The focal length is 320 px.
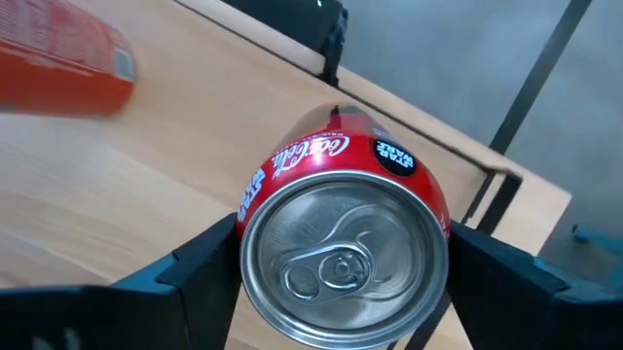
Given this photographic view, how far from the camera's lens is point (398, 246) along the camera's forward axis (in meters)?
0.083

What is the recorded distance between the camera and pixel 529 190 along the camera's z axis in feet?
1.226

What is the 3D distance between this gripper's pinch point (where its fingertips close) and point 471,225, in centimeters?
15.3

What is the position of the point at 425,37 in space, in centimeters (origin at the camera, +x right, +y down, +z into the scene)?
(37.0, -47.8, 108.7)

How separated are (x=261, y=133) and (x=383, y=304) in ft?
0.512

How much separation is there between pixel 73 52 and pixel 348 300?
0.558ft

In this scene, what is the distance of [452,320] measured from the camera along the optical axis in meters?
0.274

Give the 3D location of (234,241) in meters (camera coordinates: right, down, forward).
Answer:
(-0.023, 0.018, 0.088)

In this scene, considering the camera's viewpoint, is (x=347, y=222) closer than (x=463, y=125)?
Yes

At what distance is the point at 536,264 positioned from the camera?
72 millimetres

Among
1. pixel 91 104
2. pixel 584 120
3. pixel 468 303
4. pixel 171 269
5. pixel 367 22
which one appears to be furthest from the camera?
pixel 584 120

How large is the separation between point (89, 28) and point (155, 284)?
0.169 meters

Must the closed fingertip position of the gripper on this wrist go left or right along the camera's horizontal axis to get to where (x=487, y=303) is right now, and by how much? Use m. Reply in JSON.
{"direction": "right", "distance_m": 0.032}

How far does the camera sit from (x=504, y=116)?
1.143 metres

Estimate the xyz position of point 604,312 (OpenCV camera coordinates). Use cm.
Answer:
(4.7, 2.3, 5.2)

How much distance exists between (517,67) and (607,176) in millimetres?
544

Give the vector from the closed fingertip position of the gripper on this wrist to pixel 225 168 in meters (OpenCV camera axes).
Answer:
(-0.075, -0.024, 0.110)

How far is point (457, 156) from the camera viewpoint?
22.5cm

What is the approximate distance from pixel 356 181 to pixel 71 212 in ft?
0.759

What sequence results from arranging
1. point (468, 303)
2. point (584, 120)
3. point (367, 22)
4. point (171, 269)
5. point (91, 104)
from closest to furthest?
point (171, 269), point (468, 303), point (91, 104), point (367, 22), point (584, 120)

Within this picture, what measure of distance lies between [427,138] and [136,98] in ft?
0.660

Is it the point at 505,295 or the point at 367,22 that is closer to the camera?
the point at 505,295

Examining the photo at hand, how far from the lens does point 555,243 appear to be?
1.222 meters

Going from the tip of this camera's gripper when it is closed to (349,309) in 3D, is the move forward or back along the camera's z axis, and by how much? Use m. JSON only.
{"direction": "back", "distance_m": 0.022}

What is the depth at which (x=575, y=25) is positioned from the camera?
3.654ft

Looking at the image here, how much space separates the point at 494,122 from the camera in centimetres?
114.3
